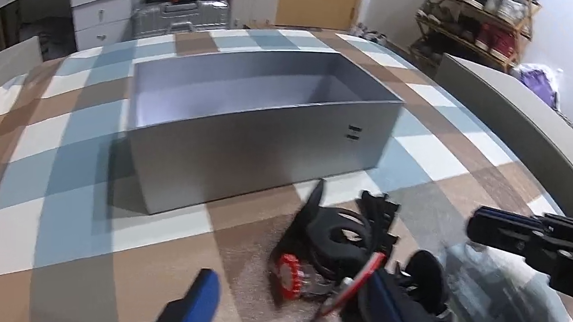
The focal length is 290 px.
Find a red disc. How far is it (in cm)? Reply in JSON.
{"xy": [289, 275], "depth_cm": 13.7}
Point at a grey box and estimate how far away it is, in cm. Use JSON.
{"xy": [219, 125], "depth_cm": 14.1}
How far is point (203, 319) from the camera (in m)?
0.090
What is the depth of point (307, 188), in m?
0.203
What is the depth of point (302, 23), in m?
1.996
